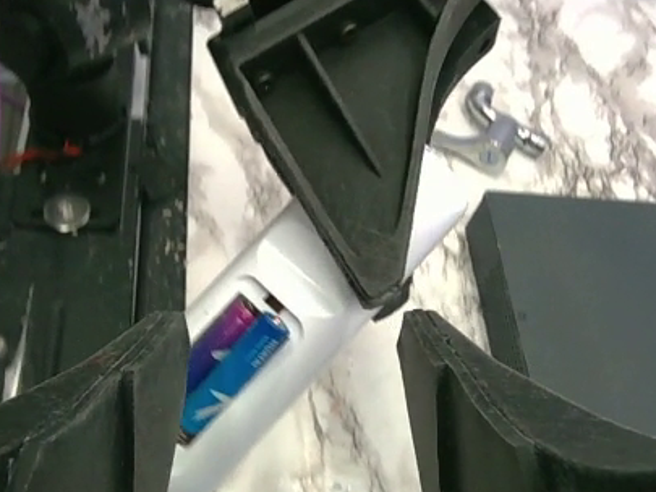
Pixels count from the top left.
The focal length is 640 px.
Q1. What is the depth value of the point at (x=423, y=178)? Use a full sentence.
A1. The point at (x=423, y=178) is at a depth of 19.9 cm.

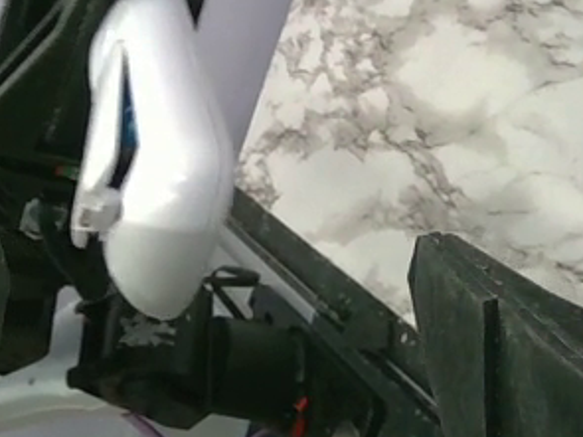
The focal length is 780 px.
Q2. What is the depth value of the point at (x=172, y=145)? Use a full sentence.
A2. The point at (x=172, y=145) is at a depth of 15.7 cm.

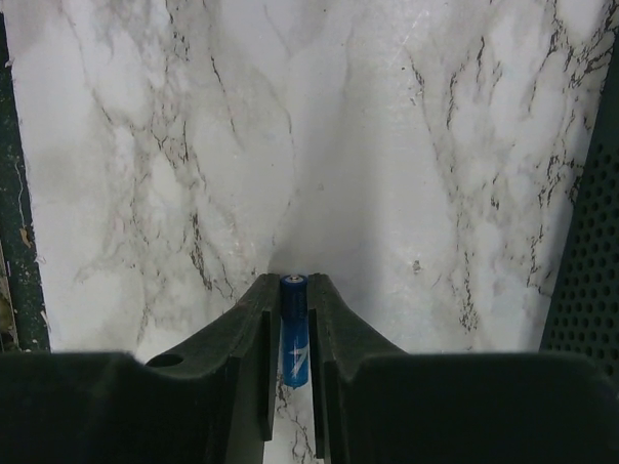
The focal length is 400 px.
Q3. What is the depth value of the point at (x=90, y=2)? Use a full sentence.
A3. The point at (x=90, y=2) is at a depth of 13.5 cm.

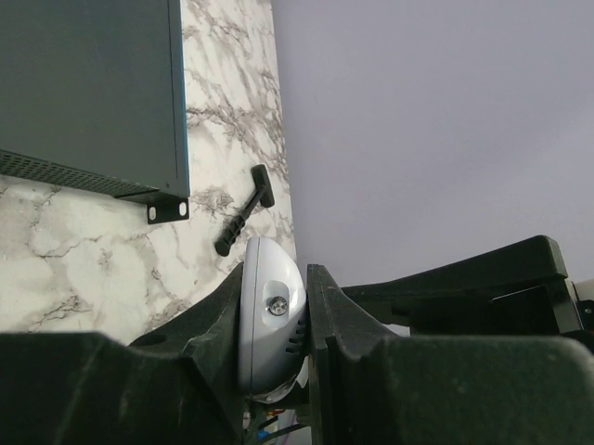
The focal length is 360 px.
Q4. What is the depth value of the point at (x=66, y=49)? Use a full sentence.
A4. The point at (x=66, y=49) is at a depth of 21.3 cm.

